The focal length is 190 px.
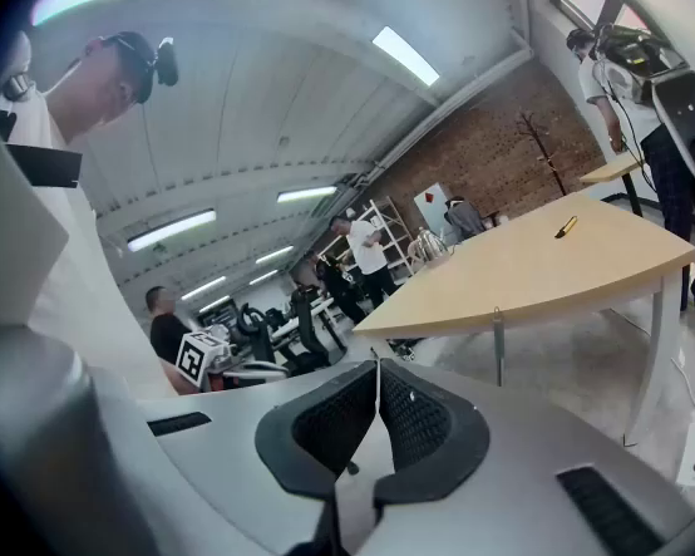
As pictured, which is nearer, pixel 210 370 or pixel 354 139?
pixel 210 370

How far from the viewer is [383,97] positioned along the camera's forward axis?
6.320 ft

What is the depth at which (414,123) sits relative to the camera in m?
2.235

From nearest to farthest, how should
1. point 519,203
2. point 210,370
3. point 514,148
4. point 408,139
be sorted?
point 210,370, point 514,148, point 519,203, point 408,139

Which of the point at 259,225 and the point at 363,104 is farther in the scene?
the point at 259,225

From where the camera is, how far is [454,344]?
3.458ft

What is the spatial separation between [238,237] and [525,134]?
4664mm

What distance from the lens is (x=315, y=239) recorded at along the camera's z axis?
430.6cm

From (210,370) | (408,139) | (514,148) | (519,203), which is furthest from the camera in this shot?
(408,139)

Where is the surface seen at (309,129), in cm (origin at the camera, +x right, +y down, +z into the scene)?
(-53.0, -183.0, 201.7)

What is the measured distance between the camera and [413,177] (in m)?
2.599

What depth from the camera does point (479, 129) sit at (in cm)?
165.4

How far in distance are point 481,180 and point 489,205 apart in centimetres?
36.6

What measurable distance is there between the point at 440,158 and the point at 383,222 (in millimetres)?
1364

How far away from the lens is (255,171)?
7.422 feet

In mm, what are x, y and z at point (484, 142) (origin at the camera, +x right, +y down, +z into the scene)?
(1674, -1721, 1692)

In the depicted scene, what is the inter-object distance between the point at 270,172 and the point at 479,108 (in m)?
2.881

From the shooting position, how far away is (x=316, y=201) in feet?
12.382

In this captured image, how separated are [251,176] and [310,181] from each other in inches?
43.38

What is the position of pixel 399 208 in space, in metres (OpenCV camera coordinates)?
(0.864, -1.174, 3.018)

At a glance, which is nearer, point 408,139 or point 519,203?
point 519,203

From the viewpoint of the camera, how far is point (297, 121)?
5.920 ft

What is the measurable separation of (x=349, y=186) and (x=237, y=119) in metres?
2.290
